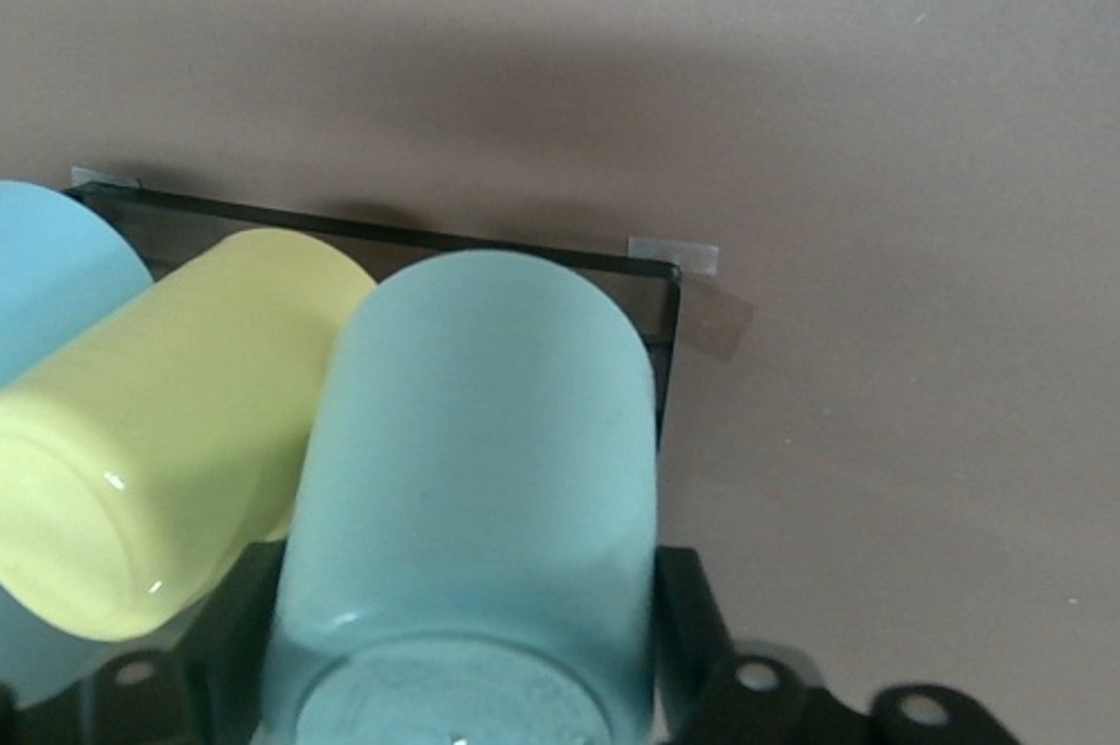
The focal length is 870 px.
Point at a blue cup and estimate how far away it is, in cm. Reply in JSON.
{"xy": [7, 268], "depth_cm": 19.8}
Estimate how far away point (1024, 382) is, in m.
0.29
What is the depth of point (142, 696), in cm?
10.8
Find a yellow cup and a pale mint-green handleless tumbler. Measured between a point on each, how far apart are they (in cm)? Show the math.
Yellow cup: at (113, 479), depth ~ 15.5 cm
Pale mint-green handleless tumbler: at (456, 658), depth ~ 11.2 cm
Gap across the image ~ 6.7 cm
Depth gap = 15.5 - 11.2 = 4.3 cm
Distance = sqrt(gap across the image**2 + depth gap**2) = sqrt(6.7**2 + 4.3**2) = 8.0 cm
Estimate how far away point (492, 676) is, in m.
0.11
